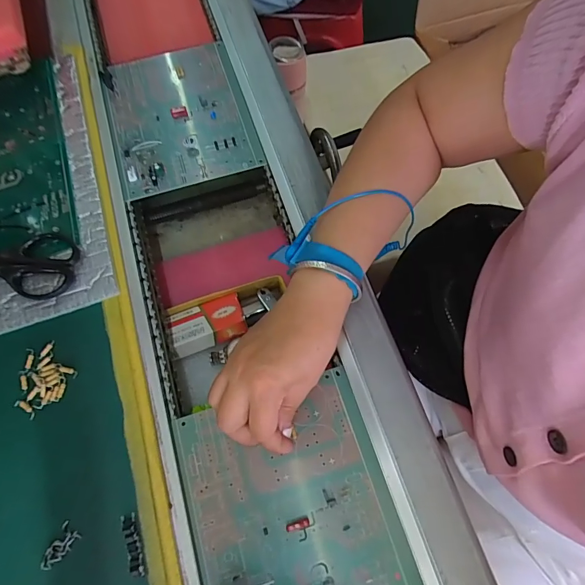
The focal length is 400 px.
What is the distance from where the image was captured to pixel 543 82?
229 millimetres

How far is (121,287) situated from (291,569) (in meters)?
0.256

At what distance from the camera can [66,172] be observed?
38.5 centimetres

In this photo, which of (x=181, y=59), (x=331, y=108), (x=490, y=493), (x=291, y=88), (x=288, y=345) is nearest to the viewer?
(x=288, y=345)

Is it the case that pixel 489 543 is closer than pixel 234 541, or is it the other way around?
pixel 234 541

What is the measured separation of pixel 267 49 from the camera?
0.459 meters

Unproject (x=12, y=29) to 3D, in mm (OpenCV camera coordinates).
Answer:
(-264, -247, 374)

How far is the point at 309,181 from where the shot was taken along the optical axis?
1.257ft

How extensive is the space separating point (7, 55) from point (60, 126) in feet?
0.250

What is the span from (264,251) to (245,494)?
271 millimetres

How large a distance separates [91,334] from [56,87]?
281 millimetres

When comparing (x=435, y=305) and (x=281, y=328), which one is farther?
(x=435, y=305)

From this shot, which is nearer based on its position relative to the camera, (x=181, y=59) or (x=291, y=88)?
(x=181, y=59)

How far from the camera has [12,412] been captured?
0.311m

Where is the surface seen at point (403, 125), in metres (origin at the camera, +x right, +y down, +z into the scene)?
(0.090, -0.136, 0.323)

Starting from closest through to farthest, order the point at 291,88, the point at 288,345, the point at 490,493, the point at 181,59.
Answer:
the point at 288,345 → the point at 490,493 → the point at 181,59 → the point at 291,88

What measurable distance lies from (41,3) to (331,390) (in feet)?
1.911

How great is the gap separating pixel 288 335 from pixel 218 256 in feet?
0.739

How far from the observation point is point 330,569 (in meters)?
0.281

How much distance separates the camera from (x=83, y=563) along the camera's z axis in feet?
0.904

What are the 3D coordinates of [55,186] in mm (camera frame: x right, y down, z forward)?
(-224, -101, 377)

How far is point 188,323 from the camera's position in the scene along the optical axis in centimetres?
40.6

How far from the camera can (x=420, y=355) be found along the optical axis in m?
0.427
